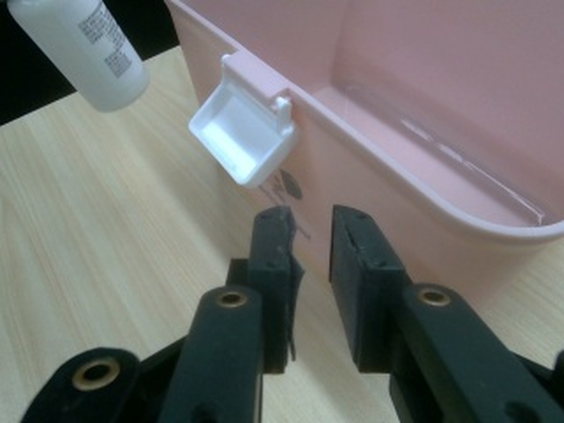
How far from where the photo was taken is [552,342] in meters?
0.203

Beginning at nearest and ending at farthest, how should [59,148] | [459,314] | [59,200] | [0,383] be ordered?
[459,314], [0,383], [59,200], [59,148]

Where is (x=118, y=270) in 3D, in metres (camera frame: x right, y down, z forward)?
(-0.105, 0.038, 0.243)

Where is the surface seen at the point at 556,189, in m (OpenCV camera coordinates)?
(0.169, -0.014, 0.238)

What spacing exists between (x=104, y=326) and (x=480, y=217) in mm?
241

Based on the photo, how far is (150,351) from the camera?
0.211 m

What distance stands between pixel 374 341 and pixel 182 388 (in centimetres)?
4.3

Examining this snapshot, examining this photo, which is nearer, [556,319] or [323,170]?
[323,170]

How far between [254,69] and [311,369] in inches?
5.89

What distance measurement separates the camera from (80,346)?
0.216 m

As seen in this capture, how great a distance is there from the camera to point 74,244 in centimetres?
25.7

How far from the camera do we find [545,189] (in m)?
0.243

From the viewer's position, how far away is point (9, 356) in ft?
0.704

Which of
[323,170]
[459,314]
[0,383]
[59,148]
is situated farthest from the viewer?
[59,148]

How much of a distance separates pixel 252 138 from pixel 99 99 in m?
0.071

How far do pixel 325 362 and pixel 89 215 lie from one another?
7.50 inches

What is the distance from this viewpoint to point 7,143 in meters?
0.319

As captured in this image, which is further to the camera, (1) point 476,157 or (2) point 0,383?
(1) point 476,157

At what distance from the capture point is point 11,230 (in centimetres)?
26.7

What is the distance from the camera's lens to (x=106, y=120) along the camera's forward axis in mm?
329

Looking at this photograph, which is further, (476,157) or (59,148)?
(59,148)

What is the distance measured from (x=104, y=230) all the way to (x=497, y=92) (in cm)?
27.2

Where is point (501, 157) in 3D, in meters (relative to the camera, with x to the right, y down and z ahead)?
(0.147, -0.036, 0.259)
